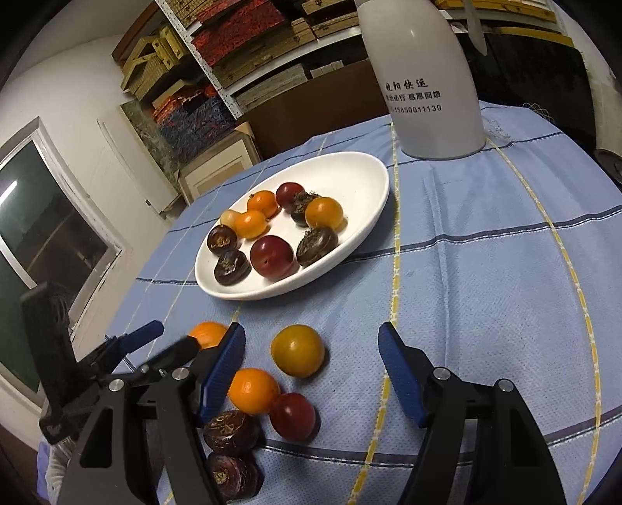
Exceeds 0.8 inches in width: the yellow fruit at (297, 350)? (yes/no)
Yes
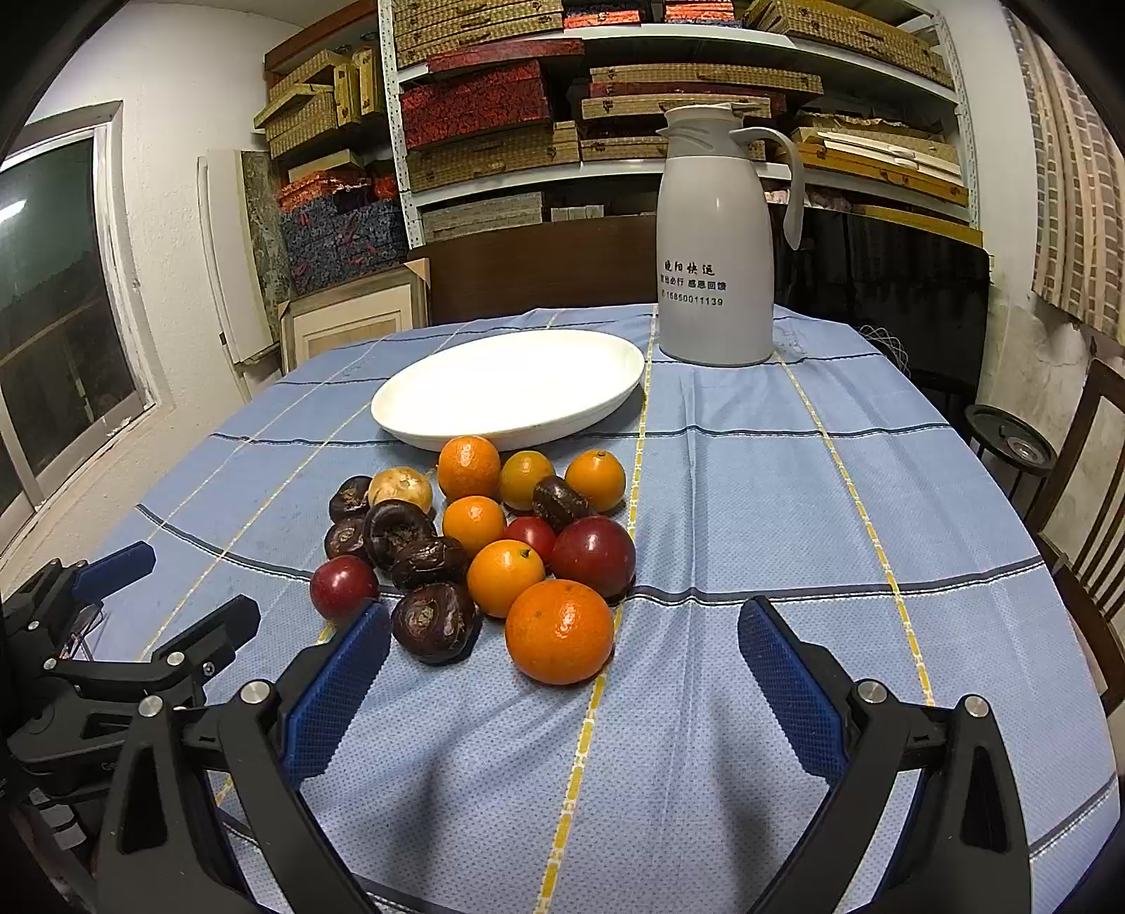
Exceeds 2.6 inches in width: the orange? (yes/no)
No
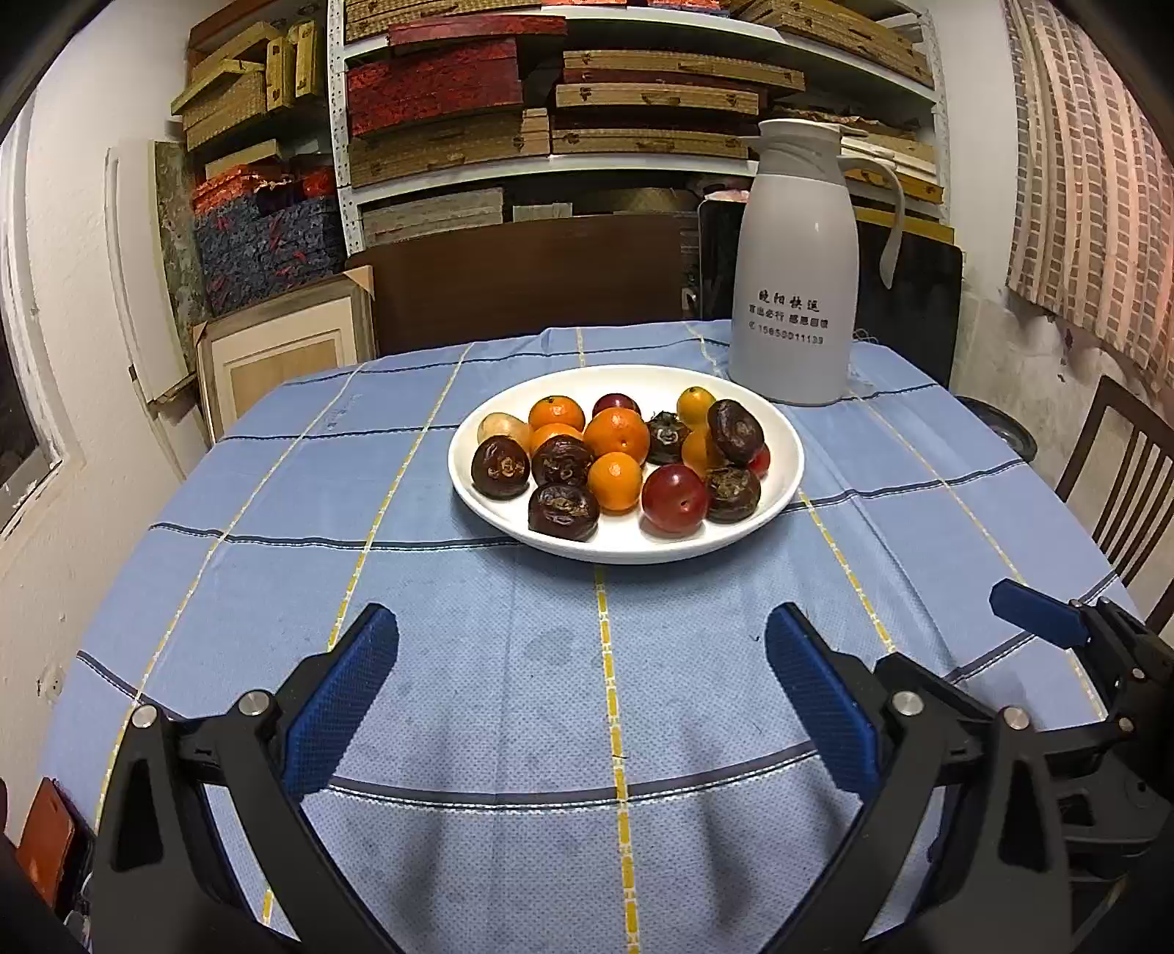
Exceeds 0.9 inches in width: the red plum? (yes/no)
Yes
